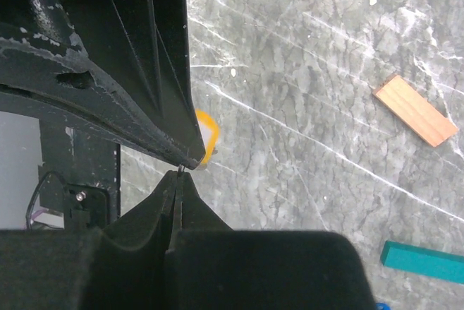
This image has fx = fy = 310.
vertically in the picture, does the salmon block at 416,109 go down or up to reach the teal block at 425,262?
=> Down.
Picture the camera frozen in place: which way must the salmon block at 416,109 move to reach the horizontal centre of the image?
=> Left.
Centring the teal block at 425,262 horizontally in the frame: does it need to travel right or left?
=> Left.
